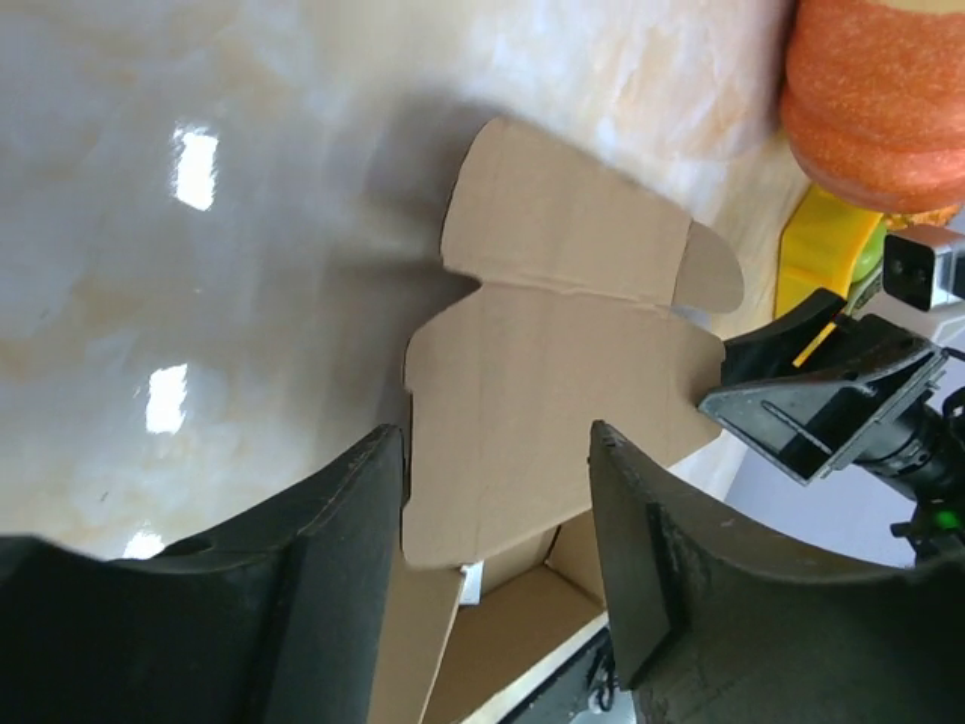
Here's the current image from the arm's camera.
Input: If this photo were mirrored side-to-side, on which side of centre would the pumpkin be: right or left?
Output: left
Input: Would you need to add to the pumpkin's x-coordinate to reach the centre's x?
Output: no
